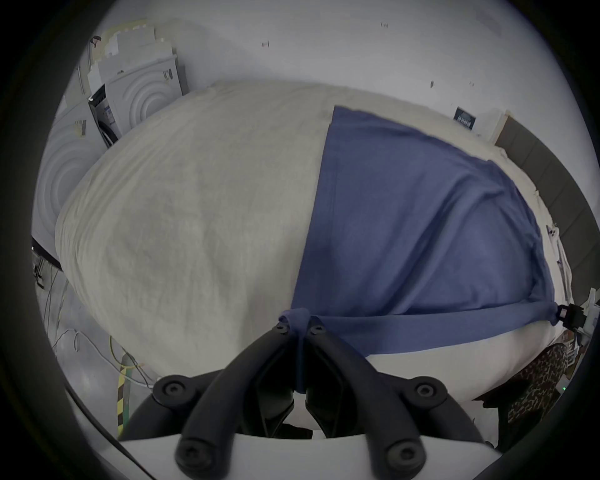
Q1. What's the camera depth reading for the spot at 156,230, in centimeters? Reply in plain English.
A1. It's roughly 15.6 cm from the lens.

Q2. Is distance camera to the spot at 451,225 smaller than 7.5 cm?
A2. nope

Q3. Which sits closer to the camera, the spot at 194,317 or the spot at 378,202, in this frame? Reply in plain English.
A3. Going with the spot at 194,317.

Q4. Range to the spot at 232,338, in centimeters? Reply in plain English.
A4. I'd say 10.9 cm.

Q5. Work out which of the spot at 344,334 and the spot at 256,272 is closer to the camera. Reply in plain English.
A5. Looks like the spot at 344,334.

